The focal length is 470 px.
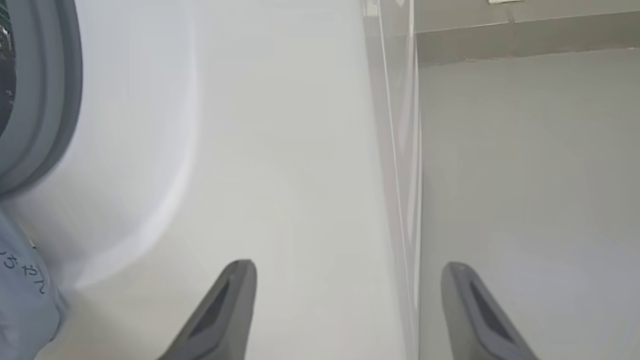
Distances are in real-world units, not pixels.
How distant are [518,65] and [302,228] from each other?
30.37 inches

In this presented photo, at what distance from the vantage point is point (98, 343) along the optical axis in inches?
15.45

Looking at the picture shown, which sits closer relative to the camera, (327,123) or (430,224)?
(327,123)

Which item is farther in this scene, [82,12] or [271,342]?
[271,342]

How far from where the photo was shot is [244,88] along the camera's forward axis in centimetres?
20.6

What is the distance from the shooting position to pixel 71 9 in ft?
0.720

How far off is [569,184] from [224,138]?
556mm

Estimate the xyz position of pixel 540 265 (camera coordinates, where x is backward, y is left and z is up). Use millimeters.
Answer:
(-532, -261, -102)

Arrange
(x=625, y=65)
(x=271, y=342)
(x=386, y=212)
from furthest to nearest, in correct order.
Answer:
(x=625, y=65) → (x=271, y=342) → (x=386, y=212)

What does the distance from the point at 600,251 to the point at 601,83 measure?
1.262 feet

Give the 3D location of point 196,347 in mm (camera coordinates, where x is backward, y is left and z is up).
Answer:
(-76, 20, -28)

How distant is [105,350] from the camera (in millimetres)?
401

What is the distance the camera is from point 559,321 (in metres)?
0.473

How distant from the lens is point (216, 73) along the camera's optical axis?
8.02 inches

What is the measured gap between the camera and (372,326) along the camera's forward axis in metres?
0.310

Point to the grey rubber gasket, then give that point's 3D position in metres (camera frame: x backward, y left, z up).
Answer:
(49, 45), at (-0.228, 0.130, 0.064)

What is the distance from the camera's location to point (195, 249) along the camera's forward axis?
0.285 meters

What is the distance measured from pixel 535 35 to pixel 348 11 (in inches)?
32.65
